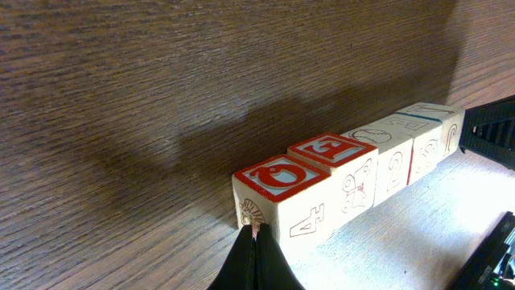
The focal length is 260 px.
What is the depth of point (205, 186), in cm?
10.5
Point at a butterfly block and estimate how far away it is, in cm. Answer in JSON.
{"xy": [344, 156], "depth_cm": 10.9}
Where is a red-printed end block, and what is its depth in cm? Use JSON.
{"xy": [283, 176], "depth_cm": 10.2}
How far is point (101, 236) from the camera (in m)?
0.087
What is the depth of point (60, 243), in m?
0.081
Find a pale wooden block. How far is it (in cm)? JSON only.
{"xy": [394, 143], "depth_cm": 12.6}
